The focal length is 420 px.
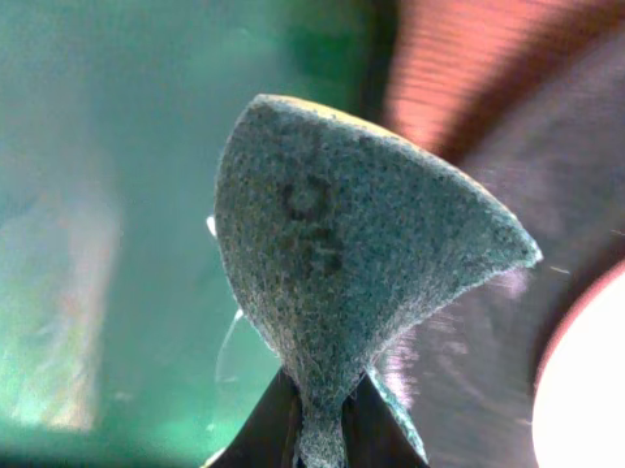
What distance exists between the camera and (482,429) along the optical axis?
225 mm

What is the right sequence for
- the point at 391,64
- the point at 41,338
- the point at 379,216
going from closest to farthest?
the point at 379,216, the point at 391,64, the point at 41,338

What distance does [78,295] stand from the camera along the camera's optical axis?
193 mm

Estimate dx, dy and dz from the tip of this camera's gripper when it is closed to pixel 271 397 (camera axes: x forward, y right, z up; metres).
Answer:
(-0.020, -0.008, 0.005)

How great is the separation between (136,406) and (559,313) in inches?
8.49

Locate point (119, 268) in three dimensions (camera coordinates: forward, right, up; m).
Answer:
(0.188, -0.085, -0.015)

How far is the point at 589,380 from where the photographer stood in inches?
8.31

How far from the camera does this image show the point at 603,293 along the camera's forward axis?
0.193 m

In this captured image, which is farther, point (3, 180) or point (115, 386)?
point (115, 386)

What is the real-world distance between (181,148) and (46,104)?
52 millimetres

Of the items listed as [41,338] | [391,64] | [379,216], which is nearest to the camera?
[379,216]

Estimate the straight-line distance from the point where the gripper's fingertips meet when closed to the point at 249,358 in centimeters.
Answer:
11.9

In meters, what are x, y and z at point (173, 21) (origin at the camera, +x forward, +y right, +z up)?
(0.151, -0.049, 0.076)

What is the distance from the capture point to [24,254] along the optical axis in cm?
18.5

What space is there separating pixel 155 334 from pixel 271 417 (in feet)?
0.498

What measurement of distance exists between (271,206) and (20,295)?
0.570 ft

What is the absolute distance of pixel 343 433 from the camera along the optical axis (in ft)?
0.231

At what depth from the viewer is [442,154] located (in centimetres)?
17.1

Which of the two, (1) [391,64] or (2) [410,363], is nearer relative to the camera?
(1) [391,64]

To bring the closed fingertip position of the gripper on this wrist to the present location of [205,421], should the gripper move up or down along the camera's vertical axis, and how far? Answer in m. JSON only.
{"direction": "down", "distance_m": 0.065}

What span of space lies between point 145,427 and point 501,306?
0.193 metres

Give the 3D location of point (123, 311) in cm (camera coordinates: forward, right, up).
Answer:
(19.7, -8.8, -3.6)

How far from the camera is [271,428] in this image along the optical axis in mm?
64

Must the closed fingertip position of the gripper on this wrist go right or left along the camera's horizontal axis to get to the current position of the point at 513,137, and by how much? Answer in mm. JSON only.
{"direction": "right", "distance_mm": 79}

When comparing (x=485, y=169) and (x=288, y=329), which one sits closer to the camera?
(x=288, y=329)

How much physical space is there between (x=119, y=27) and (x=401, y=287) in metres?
0.142

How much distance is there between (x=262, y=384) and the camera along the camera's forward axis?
21.4cm
